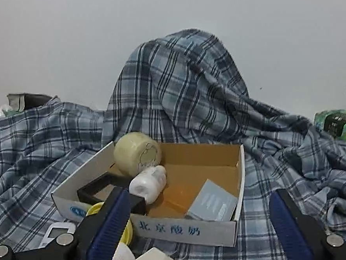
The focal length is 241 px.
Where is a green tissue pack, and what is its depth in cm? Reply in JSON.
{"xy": [341, 123], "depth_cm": 43.6}
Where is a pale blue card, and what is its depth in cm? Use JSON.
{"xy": [212, 204], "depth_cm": 26.1}
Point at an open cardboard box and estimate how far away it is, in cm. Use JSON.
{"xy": [191, 231], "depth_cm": 23.5}
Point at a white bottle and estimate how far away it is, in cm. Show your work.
Pixel: (149, 183)
Opposite edges: (138, 174), (162, 191)
Size in pixels = sqrt((162 - 138)**2 + (191 - 174)**2) = 29 px
Physical size ~ 3.8 cm
Distance = focal length * physical size / size in pixels = 241 * 3.8 / 29 = 31.6 cm
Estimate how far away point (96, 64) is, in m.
0.587
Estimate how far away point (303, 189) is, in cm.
31.3
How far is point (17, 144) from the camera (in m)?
0.398
